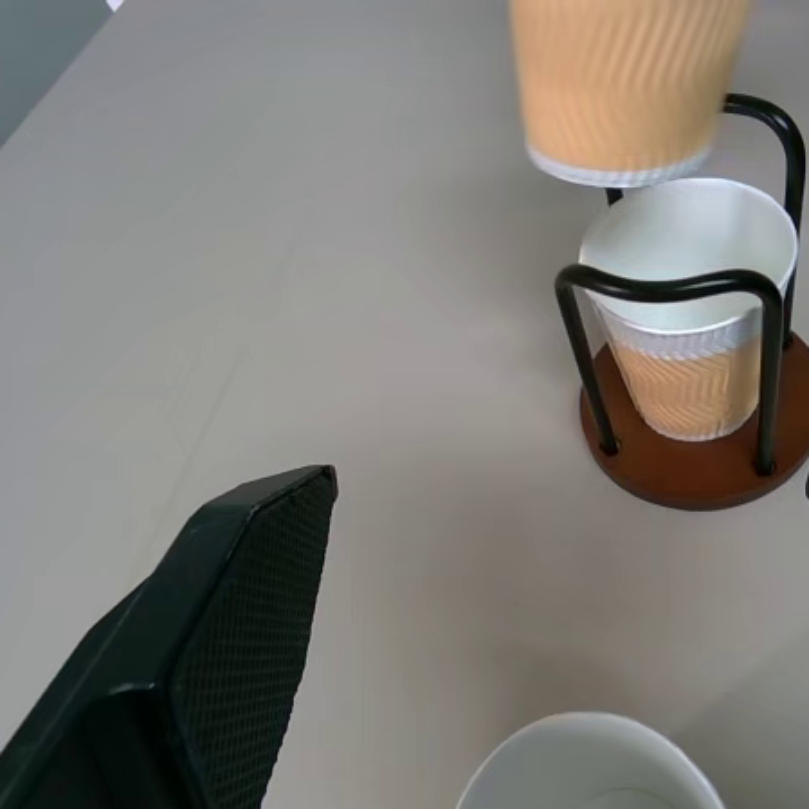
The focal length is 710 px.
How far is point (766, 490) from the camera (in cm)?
28.5
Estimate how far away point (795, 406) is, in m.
0.294
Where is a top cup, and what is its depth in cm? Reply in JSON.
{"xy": [626, 80], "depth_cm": 17.9}
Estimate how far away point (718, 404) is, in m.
0.263
